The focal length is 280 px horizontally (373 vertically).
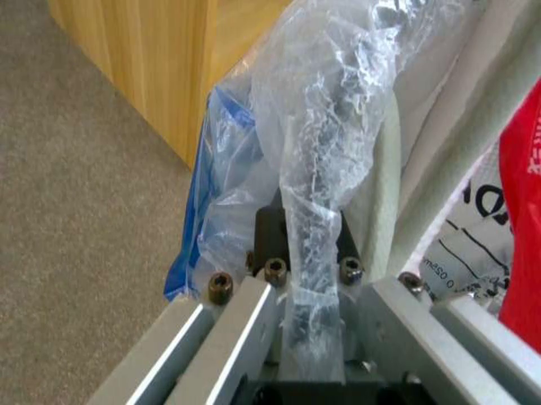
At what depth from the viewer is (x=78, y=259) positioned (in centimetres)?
37.0

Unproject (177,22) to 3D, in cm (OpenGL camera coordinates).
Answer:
(-11.5, 17.1, -34.0)

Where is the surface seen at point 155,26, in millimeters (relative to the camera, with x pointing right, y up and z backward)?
(-156, 184, -373)

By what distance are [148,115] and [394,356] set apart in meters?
0.51

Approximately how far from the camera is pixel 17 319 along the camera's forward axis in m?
0.32

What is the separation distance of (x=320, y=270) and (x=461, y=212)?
186 millimetres

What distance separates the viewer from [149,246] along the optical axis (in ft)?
1.34

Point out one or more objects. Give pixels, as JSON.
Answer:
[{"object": "bag", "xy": [316, 225]}]

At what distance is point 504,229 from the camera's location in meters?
0.21

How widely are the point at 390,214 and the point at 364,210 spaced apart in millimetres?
13

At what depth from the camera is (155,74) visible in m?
0.42

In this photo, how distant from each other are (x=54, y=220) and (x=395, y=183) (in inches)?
17.39

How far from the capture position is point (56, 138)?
0.44m

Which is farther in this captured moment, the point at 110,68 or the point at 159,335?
the point at 110,68

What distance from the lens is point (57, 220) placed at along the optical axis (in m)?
0.39

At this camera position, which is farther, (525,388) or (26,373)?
(26,373)

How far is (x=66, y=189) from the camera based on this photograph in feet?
1.34

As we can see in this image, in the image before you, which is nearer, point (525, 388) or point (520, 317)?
point (525, 388)
